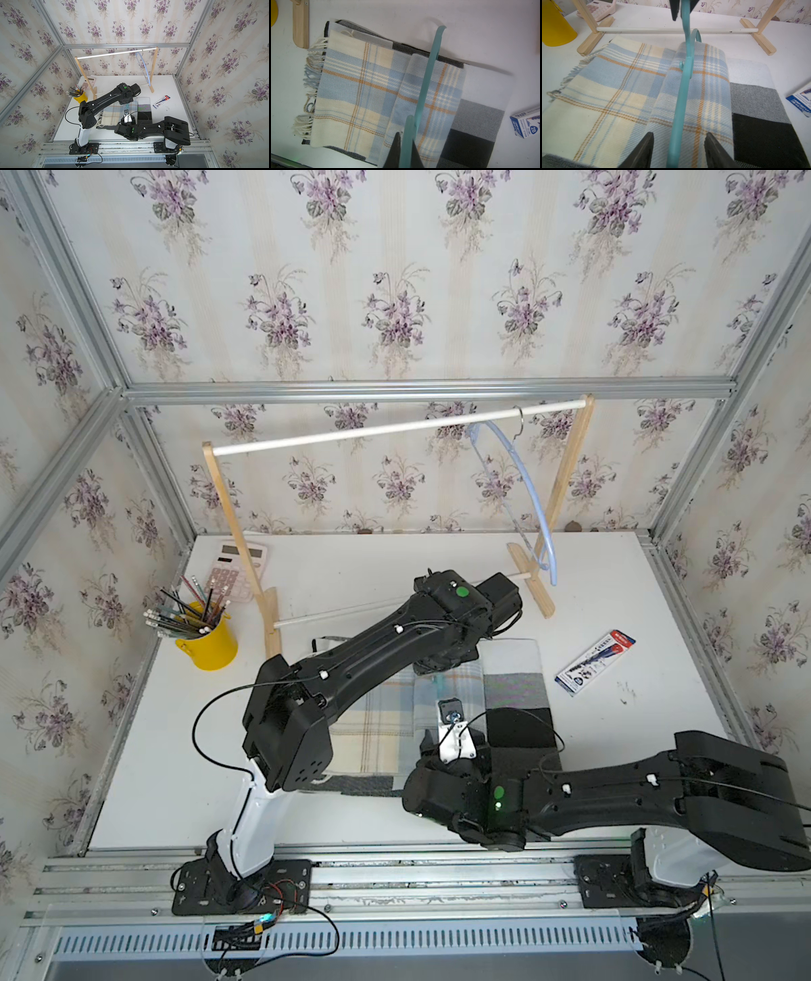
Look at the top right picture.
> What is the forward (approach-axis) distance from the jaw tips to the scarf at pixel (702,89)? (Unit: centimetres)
7.9 centimetres
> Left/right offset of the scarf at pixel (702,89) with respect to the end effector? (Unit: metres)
0.041 metres to the right
